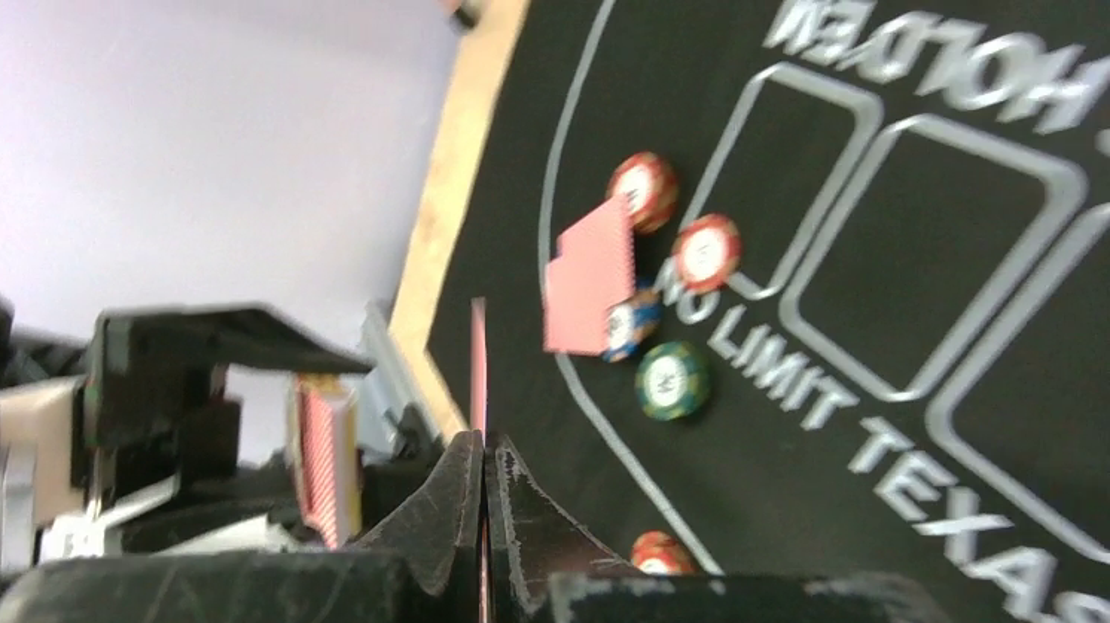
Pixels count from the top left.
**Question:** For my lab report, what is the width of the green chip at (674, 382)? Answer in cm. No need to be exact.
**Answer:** 4 cm

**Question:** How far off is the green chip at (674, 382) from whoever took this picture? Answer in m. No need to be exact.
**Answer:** 0.34 m

